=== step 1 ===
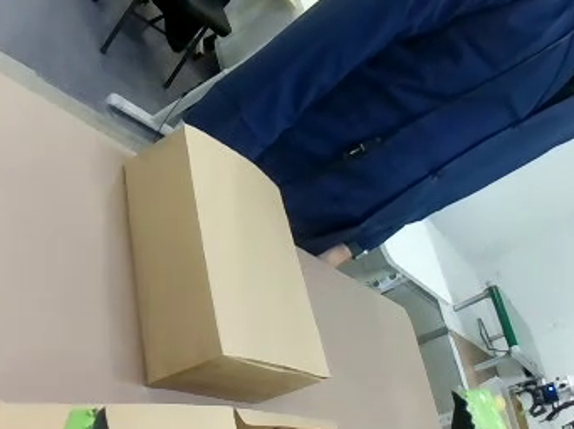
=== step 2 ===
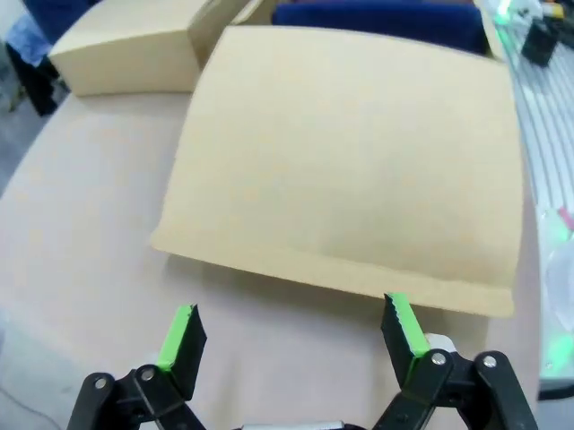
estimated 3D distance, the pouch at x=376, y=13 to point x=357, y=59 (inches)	2.7
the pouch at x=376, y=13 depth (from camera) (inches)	9.2
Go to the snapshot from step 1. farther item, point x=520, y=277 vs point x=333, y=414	point x=520, y=277
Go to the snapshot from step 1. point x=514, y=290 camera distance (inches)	138.7
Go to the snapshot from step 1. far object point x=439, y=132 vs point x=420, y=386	point x=420, y=386
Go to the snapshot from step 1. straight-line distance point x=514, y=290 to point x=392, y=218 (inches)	115.3
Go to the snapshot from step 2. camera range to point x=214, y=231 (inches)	7.8
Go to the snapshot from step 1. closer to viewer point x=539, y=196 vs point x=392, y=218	point x=392, y=218
